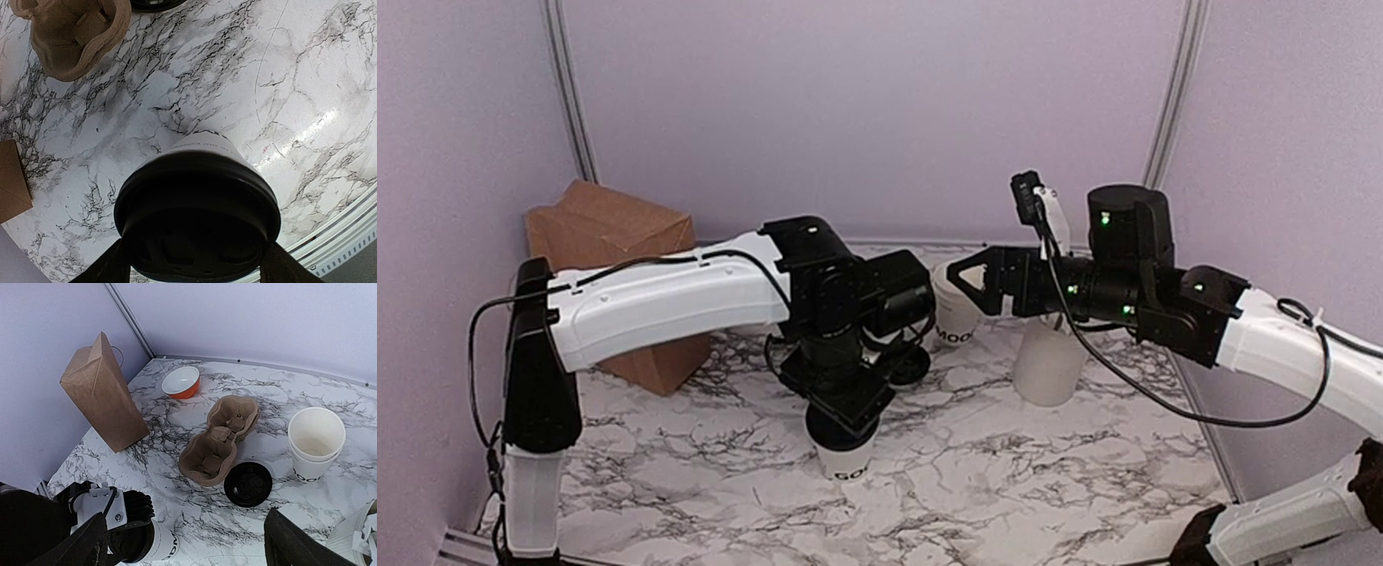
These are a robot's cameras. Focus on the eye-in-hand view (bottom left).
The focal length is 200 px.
The Euclidean distance from the gripper fingertips to the stacked white cups at (315, 439) is 0.294 metres.
With respect to the fingers, the brown paper bag at (103, 395) is located on the left.
The axial distance from the jaws to the loose lid at (248, 483) is 0.215 metres.
Seen from the wrist camera, the loose lid at (248, 483) is offset from the fingertips by 0.124 metres to the right.
For the fingertips to be even with the brown paper bag at (103, 395), the arm must advance 0.372 metres.
The cardboard cup tray at (218, 439) lies roughly 0.309 metres from the fingertips.
